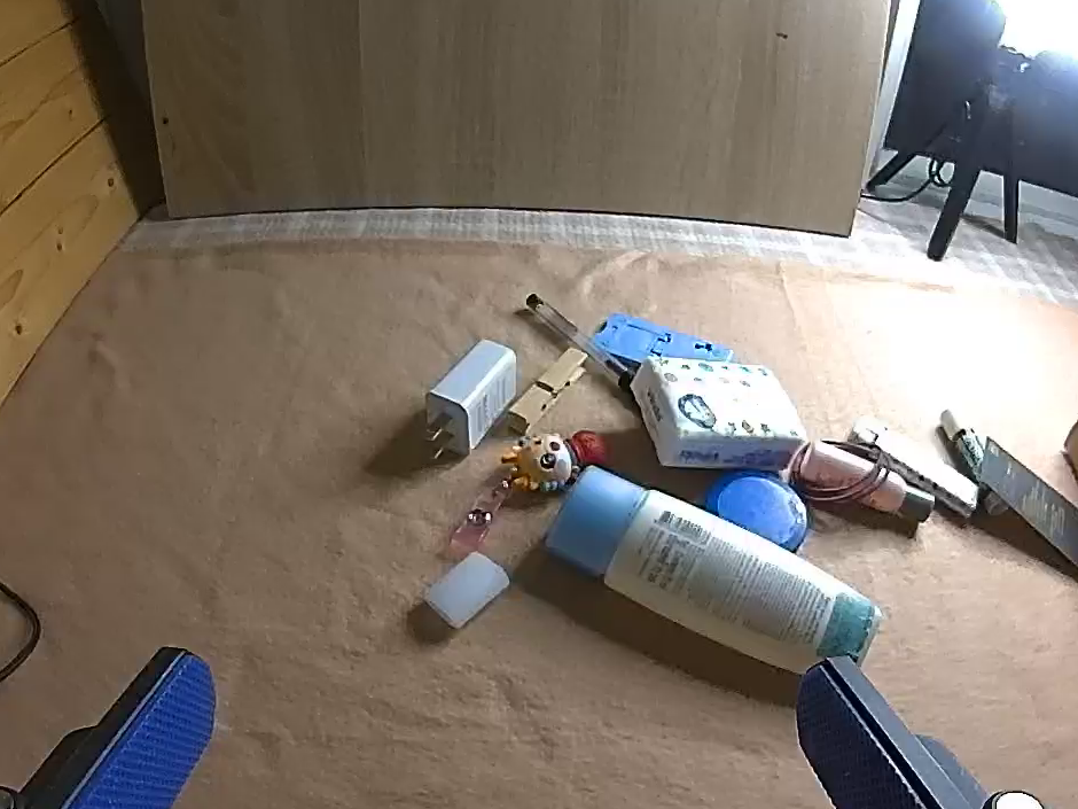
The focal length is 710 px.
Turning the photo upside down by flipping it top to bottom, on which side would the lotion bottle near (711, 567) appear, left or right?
right
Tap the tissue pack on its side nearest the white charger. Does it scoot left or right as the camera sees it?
right
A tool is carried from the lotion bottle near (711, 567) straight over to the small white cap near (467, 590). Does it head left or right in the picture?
left
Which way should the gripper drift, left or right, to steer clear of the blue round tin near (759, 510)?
left
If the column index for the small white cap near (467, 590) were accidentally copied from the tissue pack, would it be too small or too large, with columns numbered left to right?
too large
